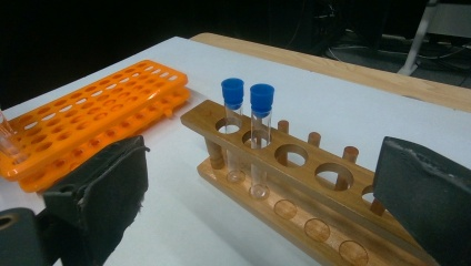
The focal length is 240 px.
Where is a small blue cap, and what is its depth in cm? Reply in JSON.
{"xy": [232, 84], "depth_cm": 17.2}
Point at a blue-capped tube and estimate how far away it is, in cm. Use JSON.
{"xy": [262, 91], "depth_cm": 16.0}
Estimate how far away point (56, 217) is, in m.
0.056
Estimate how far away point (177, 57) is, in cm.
53.7
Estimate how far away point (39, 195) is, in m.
0.281
